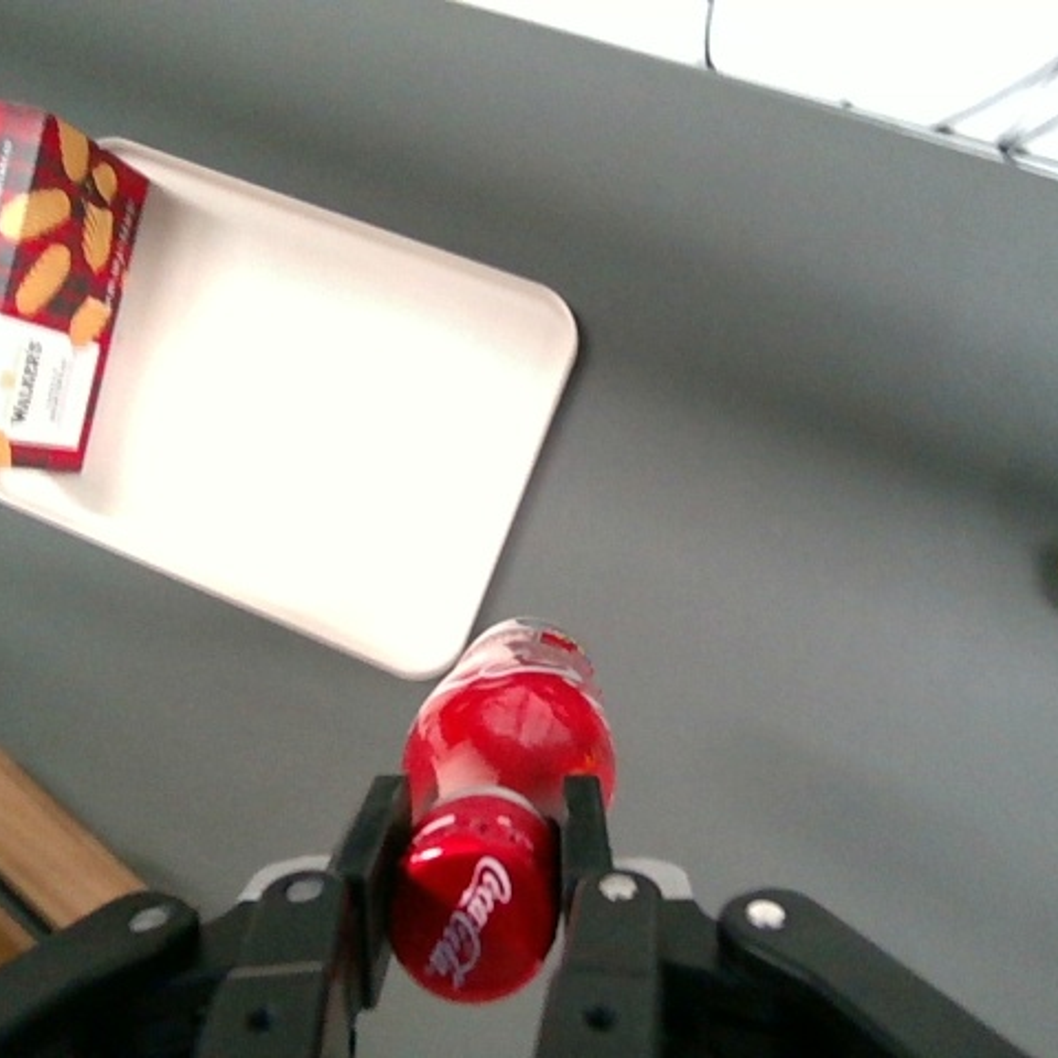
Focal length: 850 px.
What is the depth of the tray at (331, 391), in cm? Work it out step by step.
True size ≈ 30.3 cm
Opposite edges: (113, 348), (518, 498)
Apparent size = √((518 − 113)² + (498 − 348)²) = 432 px
Depth = focal length × true size ÷ apparent size = 850 × 30.3 ÷ 432 = 59.6 cm
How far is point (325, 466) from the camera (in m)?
0.572
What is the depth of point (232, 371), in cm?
57.9
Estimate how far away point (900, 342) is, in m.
0.526
